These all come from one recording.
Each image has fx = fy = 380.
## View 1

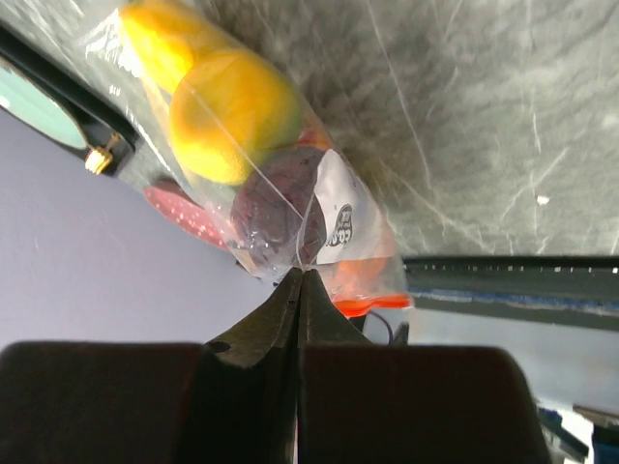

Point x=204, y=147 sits 174 millimeters from the camera.
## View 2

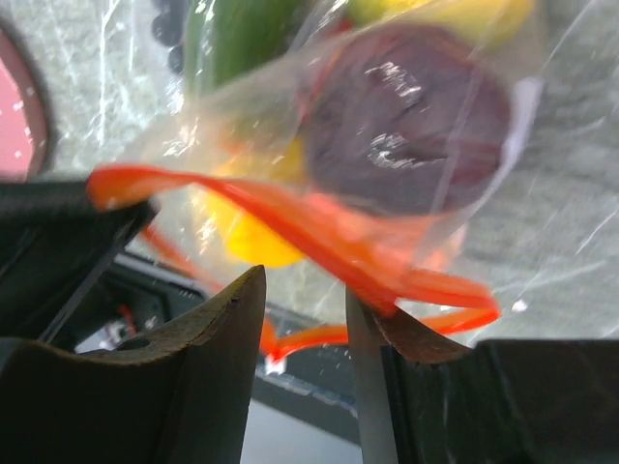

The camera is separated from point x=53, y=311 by 120 millimeters.
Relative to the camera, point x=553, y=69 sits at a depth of 185 millimeters.
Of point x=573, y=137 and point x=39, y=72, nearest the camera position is point x=573, y=137.
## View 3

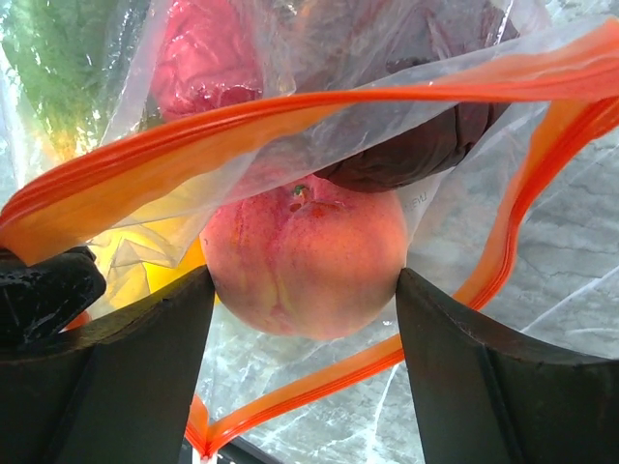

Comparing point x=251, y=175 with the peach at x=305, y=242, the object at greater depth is the peach at x=305, y=242.
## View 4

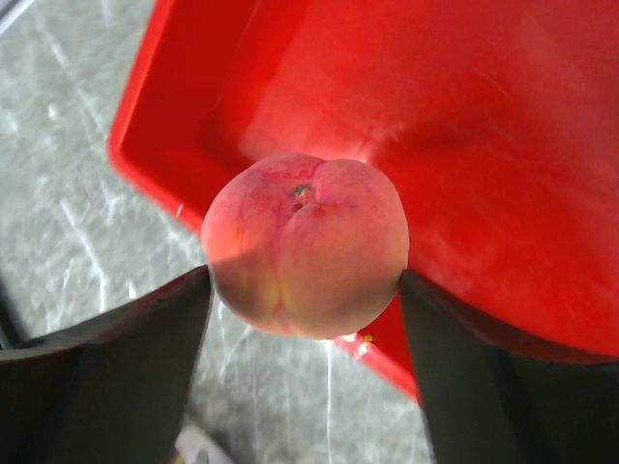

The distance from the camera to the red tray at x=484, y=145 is 249 millimeters.
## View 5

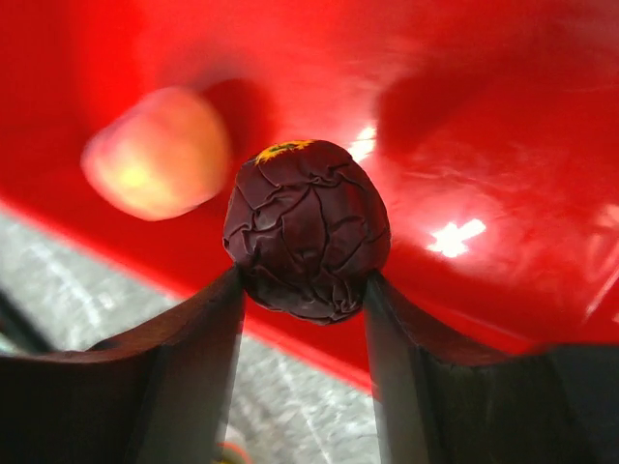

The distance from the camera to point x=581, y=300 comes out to 211 millimeters.
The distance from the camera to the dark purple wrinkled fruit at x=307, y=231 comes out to 126 millimeters.
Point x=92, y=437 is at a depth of 54 millimeters.
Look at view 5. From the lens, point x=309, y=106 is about 232 millimeters away.
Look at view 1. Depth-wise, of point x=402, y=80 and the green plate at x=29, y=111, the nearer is point x=402, y=80.
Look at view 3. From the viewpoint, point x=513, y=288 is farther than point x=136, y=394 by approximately 87 millimeters.
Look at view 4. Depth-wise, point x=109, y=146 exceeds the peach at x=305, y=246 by 129 millimeters.
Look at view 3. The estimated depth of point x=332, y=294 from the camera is 126 millimeters.
